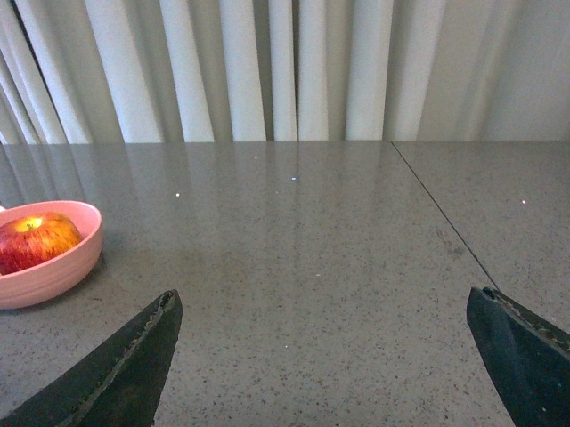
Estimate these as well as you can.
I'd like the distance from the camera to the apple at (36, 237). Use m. 0.314 m.
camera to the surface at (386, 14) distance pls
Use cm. 58.5 cm.
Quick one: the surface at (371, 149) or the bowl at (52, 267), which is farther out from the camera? The surface at (371, 149).
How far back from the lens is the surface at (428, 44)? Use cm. 61.3 cm.
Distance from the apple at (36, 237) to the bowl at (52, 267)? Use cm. 5.1 cm.
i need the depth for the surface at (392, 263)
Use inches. 14.2 in.
